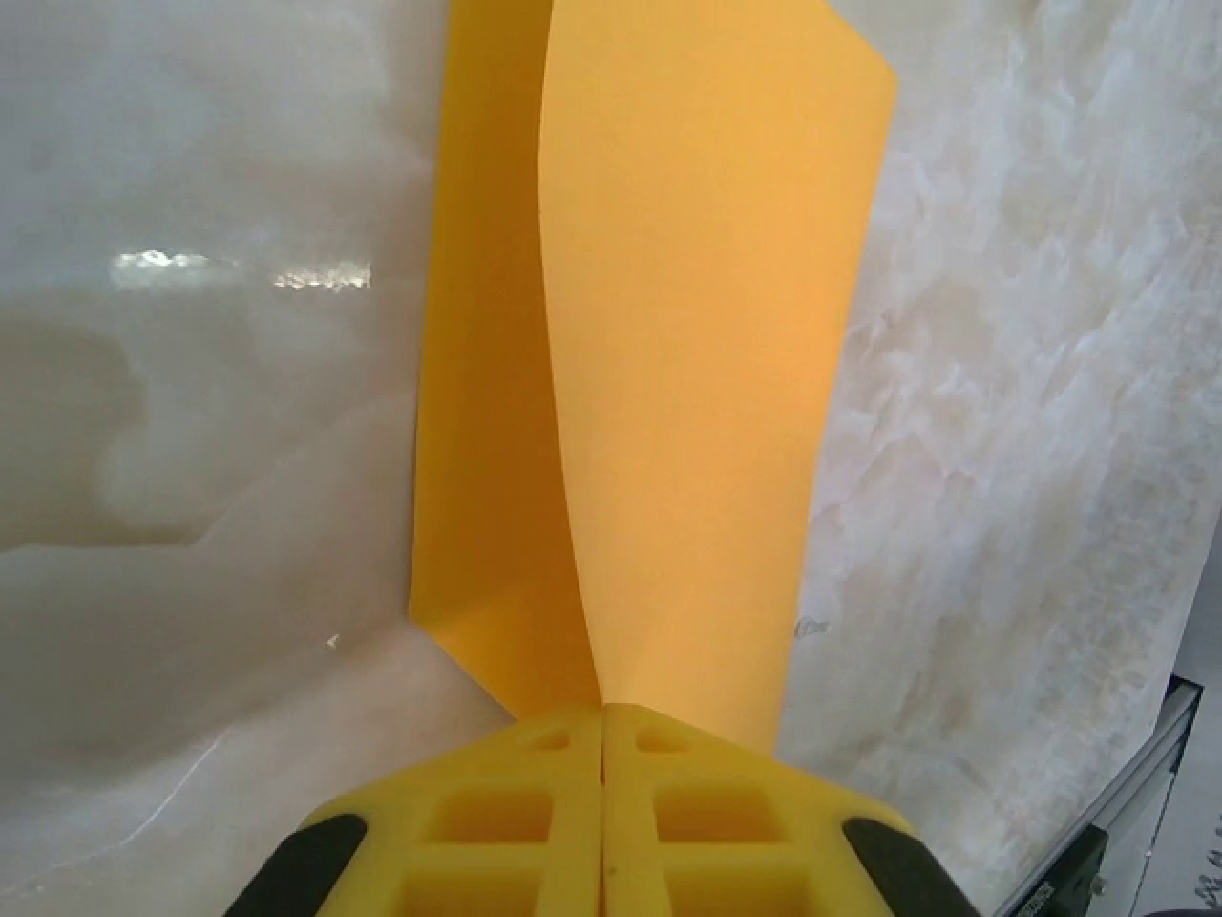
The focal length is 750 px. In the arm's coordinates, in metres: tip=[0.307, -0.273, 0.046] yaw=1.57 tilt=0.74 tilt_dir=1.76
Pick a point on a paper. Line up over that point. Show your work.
Paper: pixel (659, 167)
Where the gripper would land: (548, 697)
Gap right in the picture ~ 0.028 m
Gap up in the picture ~ 0.069 m
Picture right, in the arm's axes = (cos(yaw), sin(yaw)) = (cos(1.57), sin(1.57)) = (0.001, 1.000)
Picture up, in the arm's axes = (-sin(yaw), cos(yaw)) = (-1.000, 0.001)
Move = gap right * picture right + gap up * picture up = 0.028 * (0.001, 1.000) + 0.069 * (-1.000, 0.001) = (-0.069, 0.028) m
Goal = tip + move = (0.307, -0.273) + (-0.069, 0.028) = (0.238, -0.245) m
Distance to move = sqrt((-0.069)**2 + 0.028**2) = 0.074 m
Lined up before the move (within 0.02 m)? 0.074 >= 0.02, so no
